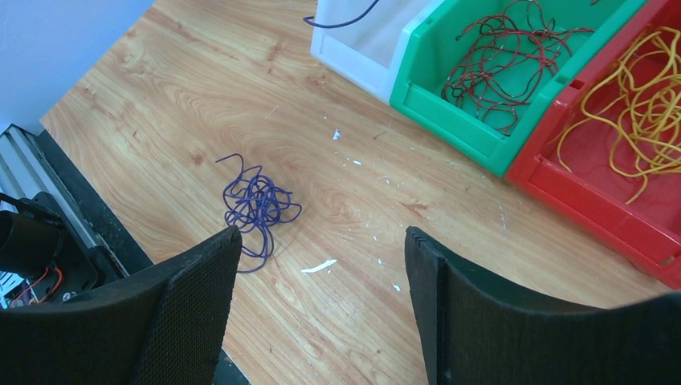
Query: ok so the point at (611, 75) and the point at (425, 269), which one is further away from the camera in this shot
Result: the point at (611, 75)
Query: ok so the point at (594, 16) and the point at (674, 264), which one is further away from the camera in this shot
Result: the point at (594, 16)
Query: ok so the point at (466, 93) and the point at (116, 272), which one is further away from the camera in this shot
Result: the point at (116, 272)
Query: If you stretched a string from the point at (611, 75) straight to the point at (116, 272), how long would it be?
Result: approximately 485 mm
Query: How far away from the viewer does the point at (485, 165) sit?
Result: approximately 268 mm
